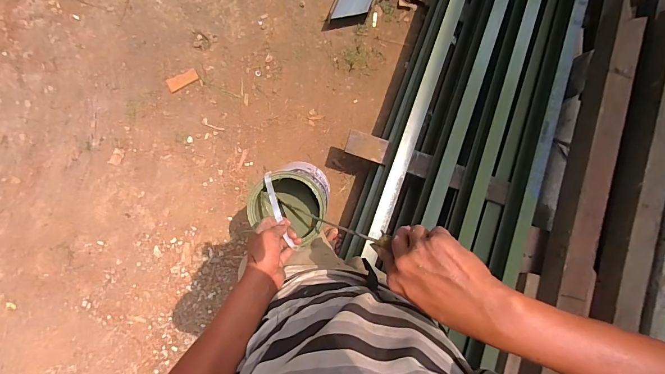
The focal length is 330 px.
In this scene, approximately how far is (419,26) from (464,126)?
65.5 cm

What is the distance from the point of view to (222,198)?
1341mm

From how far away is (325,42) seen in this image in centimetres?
146.2

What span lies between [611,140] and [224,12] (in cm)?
156.6

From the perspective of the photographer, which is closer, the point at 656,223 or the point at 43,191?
the point at 656,223

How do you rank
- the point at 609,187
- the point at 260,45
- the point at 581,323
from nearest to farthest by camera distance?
the point at 581,323
the point at 609,187
the point at 260,45

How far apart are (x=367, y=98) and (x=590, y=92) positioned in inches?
32.43

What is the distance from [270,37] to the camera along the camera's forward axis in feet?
4.732

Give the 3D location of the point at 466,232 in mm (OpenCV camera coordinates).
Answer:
(456, 156, 1124)

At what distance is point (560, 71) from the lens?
3.999 ft

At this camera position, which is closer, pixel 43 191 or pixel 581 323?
pixel 581 323

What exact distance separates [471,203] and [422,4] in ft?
3.166

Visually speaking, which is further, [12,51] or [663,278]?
[12,51]

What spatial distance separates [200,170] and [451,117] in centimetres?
99.9

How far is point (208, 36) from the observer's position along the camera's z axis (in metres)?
1.405

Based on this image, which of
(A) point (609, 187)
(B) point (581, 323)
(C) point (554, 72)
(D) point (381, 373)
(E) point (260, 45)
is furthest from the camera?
(E) point (260, 45)

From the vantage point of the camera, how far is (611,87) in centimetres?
113.8

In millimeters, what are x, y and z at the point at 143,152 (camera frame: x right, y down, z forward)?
(-755, -138, 1320)

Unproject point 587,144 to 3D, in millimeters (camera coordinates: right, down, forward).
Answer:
(868, -144, 1124)

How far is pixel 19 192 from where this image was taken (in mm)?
1251

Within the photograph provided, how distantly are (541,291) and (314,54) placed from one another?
1.277m

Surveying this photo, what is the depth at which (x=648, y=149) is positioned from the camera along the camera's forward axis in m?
1.181

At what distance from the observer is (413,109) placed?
1133 mm
